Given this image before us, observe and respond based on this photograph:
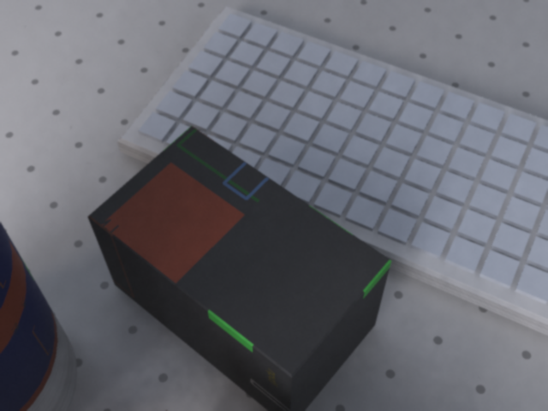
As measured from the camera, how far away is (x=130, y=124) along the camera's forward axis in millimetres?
464

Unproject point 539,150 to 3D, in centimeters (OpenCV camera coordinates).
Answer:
(15.4, -3.2, 43.3)

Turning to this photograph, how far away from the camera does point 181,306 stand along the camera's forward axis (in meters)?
0.342

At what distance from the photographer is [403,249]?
15.65 inches

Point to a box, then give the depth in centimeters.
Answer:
[241, 270], 32.8 centimeters

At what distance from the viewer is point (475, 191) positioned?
0.414 meters

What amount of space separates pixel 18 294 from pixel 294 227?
0.122 m

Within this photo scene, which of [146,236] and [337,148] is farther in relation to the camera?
[337,148]

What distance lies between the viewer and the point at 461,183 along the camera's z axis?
0.417m

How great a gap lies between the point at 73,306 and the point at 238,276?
11.6 cm

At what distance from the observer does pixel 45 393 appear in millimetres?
334

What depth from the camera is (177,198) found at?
34.9cm

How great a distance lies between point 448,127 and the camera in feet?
1.442

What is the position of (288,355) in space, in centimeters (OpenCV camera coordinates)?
(0.6, 6.1, 30.6)

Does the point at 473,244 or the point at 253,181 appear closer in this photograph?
the point at 253,181

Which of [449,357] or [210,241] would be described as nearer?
[210,241]

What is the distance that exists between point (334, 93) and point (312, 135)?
3.3cm

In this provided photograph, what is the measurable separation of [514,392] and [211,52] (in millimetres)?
269
